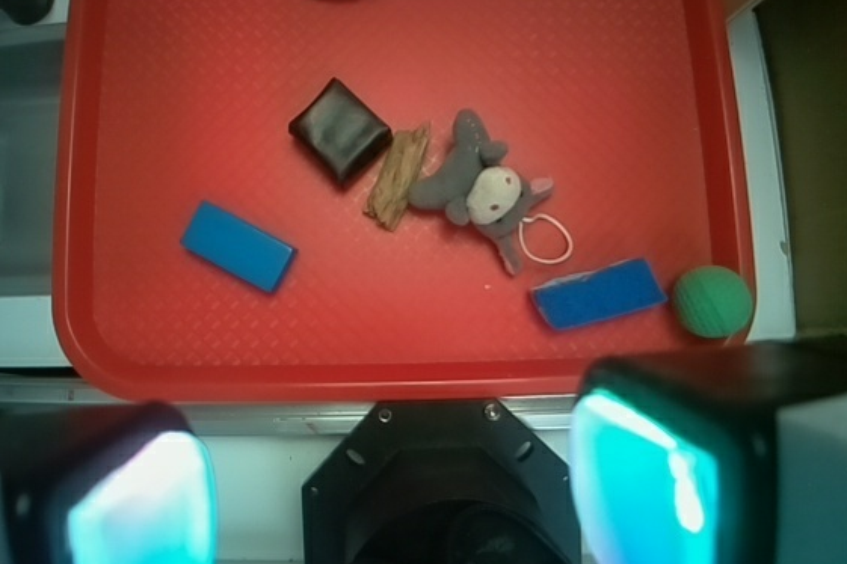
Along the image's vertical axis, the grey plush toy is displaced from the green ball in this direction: up.
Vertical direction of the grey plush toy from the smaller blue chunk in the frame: up
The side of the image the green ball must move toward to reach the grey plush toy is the left.
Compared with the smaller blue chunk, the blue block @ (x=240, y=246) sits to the left in the photo.
